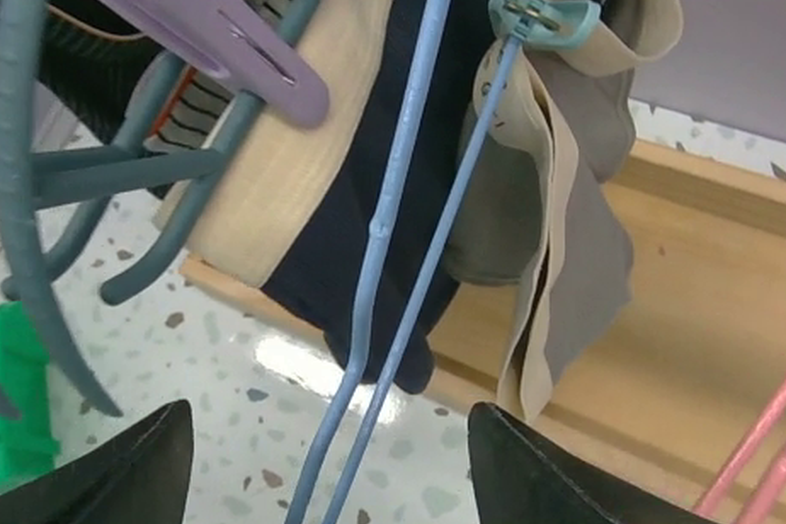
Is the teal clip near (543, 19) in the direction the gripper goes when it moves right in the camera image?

yes

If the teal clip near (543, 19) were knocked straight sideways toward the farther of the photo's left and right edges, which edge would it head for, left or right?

left

